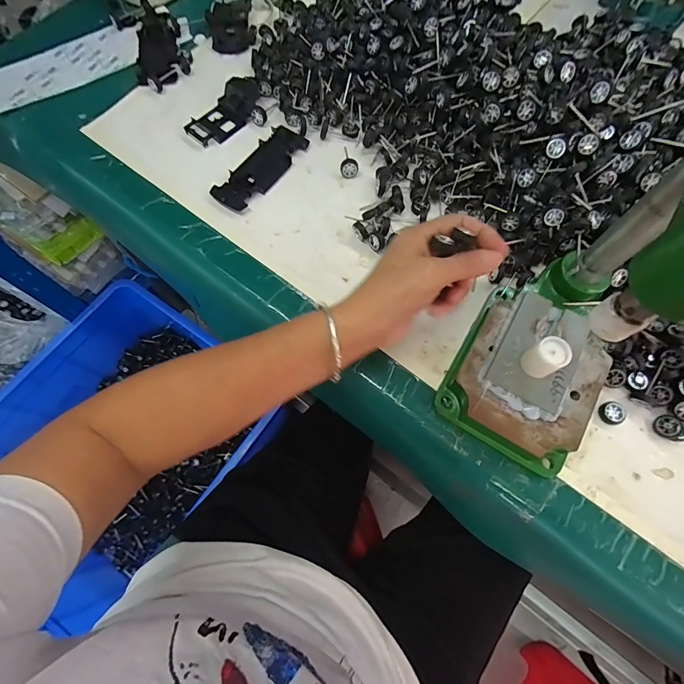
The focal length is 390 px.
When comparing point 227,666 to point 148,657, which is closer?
point 148,657

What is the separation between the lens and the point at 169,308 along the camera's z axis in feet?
3.388

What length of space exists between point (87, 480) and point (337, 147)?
16.11 inches

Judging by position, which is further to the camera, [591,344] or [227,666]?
[591,344]

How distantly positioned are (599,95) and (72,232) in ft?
2.815

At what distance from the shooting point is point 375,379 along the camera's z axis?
0.361 meters

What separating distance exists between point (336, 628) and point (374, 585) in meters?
0.179

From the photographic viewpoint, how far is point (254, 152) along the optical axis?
17.44 inches

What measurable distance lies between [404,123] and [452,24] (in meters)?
0.117

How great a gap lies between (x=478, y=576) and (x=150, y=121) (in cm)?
71.6

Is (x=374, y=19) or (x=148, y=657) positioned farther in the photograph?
(x=374, y=19)

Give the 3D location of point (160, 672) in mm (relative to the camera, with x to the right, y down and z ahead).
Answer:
(-95, 173, 204)

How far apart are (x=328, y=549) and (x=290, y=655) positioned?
0.879 ft

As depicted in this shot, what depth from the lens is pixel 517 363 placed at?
12.78 inches

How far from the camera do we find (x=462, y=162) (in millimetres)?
407

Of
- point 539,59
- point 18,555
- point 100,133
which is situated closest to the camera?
point 18,555

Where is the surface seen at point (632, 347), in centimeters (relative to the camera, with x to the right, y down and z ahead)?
(25.8, 0.5, 34.6)

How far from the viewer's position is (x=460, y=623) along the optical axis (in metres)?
0.495

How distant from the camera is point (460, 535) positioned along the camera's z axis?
1.821ft

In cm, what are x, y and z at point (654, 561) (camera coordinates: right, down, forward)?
(24.8, 17.5, 31.0)

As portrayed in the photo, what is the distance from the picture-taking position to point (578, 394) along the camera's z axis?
1.068 feet

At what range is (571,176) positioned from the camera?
36.9 cm

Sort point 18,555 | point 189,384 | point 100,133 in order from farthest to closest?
point 100,133
point 189,384
point 18,555
